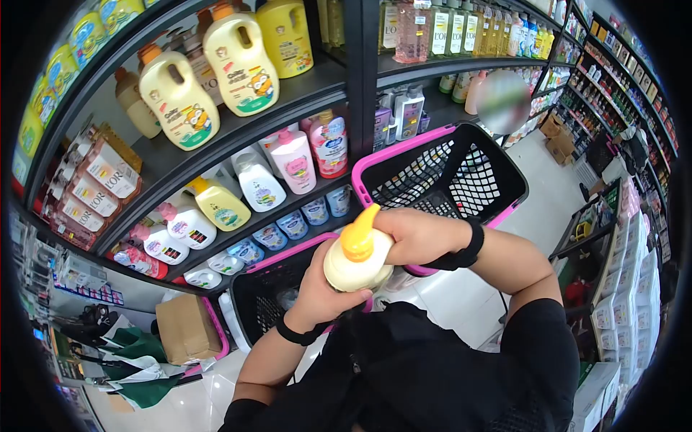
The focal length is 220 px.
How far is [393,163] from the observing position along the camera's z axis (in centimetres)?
73.3

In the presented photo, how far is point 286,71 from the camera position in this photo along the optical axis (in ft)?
1.37

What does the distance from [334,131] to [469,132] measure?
0.54m

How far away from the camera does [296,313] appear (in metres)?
0.31

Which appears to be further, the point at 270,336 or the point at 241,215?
the point at 241,215

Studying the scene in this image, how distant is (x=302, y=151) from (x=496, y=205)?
29.99 inches

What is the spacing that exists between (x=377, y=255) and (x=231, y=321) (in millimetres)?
959

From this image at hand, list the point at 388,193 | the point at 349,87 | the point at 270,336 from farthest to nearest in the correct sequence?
the point at 388,193, the point at 349,87, the point at 270,336

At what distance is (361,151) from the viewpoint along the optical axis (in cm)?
64.5

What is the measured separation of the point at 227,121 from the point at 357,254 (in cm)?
37.8

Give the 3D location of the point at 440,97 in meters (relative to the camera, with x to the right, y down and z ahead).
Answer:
(0.470, -0.582, 0.941)

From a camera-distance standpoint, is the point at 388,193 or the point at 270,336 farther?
the point at 388,193

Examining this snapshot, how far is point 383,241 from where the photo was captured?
26.8 centimetres

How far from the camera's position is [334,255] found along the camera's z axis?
0.27 metres

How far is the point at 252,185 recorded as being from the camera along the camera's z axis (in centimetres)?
55.3

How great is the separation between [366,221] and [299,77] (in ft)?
1.36

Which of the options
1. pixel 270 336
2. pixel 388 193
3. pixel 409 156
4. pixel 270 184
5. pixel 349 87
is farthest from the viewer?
pixel 388 193

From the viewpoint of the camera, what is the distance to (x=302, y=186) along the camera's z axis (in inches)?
25.53

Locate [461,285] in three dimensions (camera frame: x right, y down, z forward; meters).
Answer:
(0.783, 0.501, 1.311)

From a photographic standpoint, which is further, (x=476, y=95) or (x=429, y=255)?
(x=476, y=95)

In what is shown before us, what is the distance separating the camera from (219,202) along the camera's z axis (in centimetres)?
52.7

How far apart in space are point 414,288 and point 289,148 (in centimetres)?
112.9

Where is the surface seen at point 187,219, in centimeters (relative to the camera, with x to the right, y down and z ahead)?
(-44.7, 2.0, 50.5)
